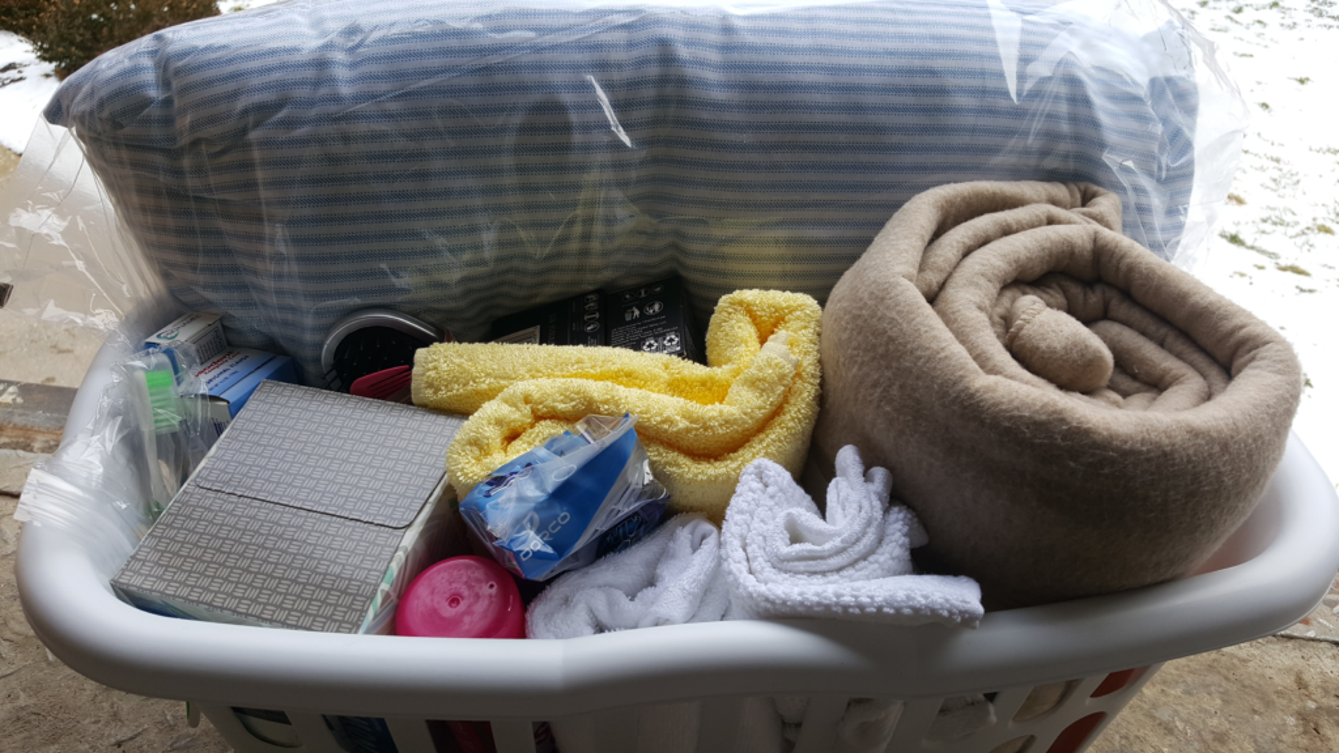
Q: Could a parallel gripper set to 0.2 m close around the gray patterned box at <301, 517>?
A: yes
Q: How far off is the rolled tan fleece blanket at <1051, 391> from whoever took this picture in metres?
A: around 0.440 m
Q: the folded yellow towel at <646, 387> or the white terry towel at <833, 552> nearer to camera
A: the white terry towel
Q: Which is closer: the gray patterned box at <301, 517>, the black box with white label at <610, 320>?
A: the gray patterned box
